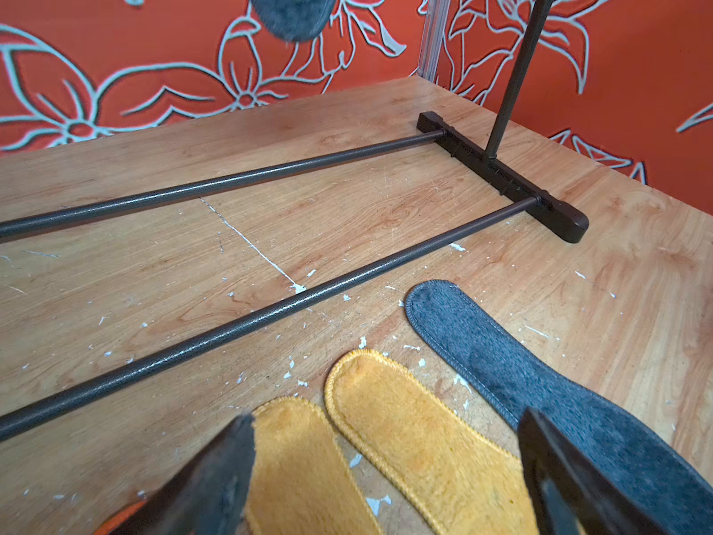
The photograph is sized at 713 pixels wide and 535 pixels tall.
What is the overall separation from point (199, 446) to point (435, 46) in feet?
2.81

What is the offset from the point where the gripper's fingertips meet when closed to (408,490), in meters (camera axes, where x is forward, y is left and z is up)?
(0.087, -0.025, -0.079)

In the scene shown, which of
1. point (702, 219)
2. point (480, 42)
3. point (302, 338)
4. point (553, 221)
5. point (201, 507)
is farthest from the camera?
point (480, 42)

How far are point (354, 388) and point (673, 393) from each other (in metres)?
0.26

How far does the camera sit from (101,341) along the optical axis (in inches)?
9.33

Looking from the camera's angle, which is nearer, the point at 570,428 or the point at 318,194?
the point at 570,428

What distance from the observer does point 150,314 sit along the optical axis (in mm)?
253

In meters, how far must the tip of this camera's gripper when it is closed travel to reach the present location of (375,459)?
0.12

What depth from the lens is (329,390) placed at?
0.715 ft

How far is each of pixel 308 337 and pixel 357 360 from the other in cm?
4.5

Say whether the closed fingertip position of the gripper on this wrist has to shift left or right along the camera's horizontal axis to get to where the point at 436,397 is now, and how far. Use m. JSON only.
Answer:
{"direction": "right", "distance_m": 0.054}

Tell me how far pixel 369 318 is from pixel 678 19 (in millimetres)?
610

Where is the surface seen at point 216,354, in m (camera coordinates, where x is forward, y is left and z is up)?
(0.235, 0.104, -0.061)

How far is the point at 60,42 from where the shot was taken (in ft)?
1.21

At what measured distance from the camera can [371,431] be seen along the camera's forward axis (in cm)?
20.3

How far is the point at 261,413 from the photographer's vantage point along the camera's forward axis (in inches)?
8.19

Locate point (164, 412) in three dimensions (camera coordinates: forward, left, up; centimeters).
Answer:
(20.8, 12.5, -8.8)

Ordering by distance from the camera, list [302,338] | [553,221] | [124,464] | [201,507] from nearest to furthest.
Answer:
[201,507], [124,464], [302,338], [553,221]

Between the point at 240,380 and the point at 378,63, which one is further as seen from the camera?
the point at 378,63

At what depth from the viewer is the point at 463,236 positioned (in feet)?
1.10

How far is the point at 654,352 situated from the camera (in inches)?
9.95

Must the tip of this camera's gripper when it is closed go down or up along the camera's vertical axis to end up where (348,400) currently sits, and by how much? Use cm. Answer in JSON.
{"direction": "down", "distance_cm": 3.9}

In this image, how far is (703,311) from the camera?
0.28m

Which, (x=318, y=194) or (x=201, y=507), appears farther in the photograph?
(x=318, y=194)

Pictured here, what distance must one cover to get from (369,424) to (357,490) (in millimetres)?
35

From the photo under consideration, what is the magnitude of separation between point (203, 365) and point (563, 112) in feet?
2.33

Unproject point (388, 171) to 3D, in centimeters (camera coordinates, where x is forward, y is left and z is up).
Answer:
(42.1, -4.7, 12.8)
